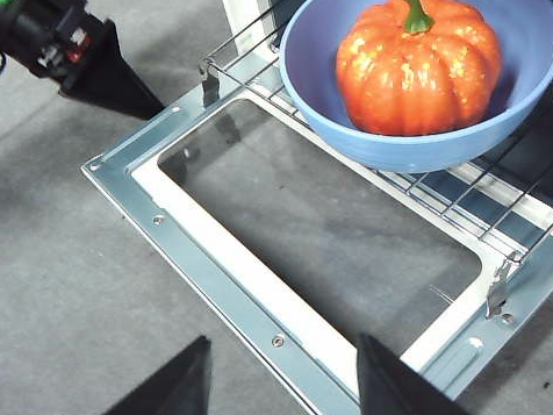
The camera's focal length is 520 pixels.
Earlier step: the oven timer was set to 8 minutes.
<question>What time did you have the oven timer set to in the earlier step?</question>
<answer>The oven timer was set to 8 minutes.</answer>
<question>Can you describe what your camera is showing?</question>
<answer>A bowl with a toy-like pumpkin in it rests on a wire rack above an open, windowed metal door, with dark gripper fingers at the bottom edge and another dark gripper-like device at the upper left.</answer>
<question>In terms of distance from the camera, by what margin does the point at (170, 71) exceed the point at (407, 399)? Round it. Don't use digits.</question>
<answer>Forty-one centimetres.</answer>
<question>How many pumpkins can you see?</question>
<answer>There is one pumpkin.</answer>
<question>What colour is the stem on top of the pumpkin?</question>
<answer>The stem is green.</answer>
